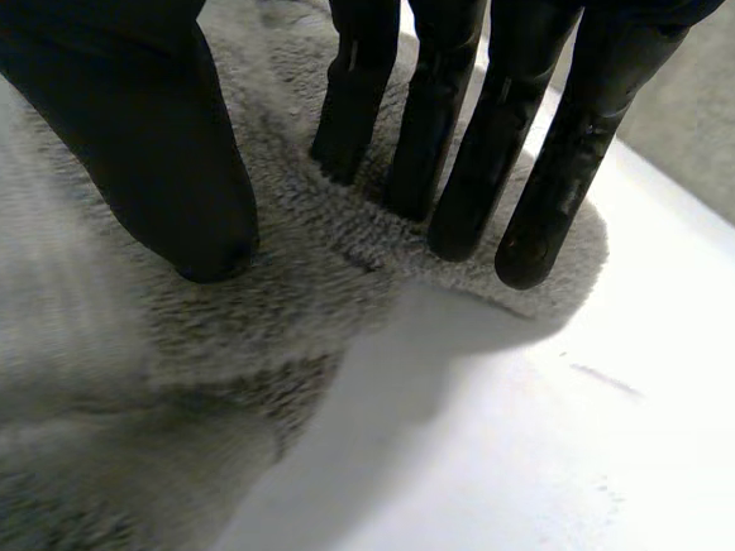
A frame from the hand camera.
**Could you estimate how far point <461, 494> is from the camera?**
about 145 millimetres

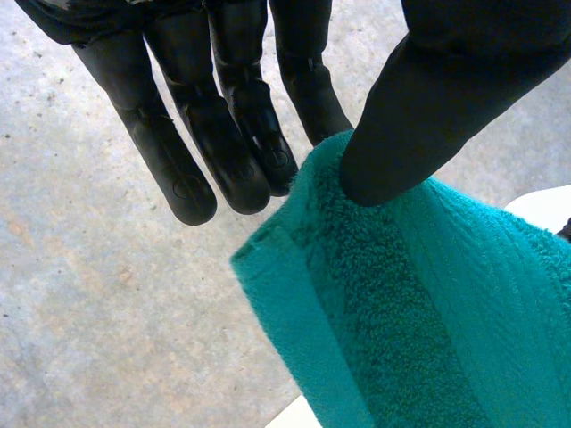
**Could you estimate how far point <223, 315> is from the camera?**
about 706 millimetres

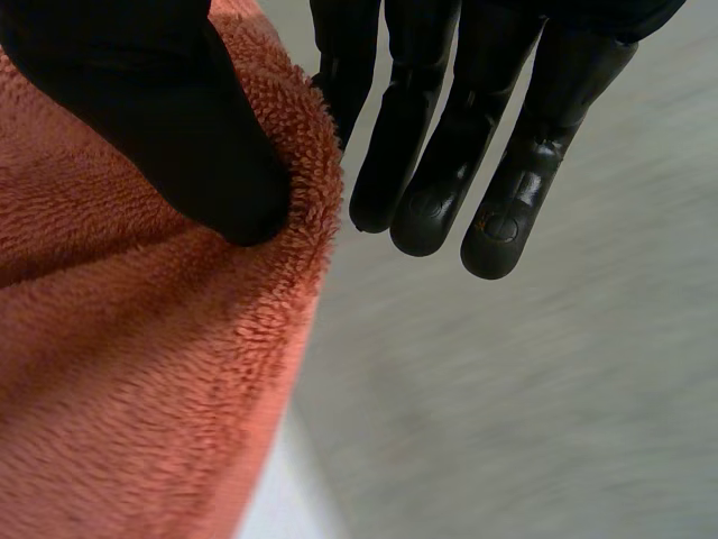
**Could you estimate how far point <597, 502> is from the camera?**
about 485 millimetres

